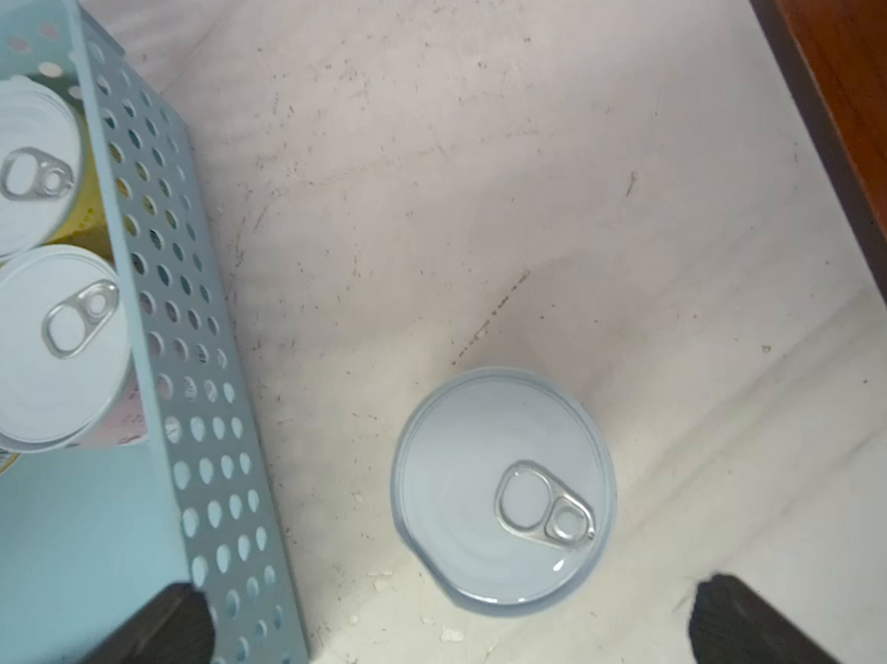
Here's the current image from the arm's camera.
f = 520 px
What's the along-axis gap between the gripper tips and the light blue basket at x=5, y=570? around 4.3 inches
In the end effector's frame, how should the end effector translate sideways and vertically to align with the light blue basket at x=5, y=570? 8.5 inches left / 5.1 inches down
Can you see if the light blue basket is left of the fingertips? yes
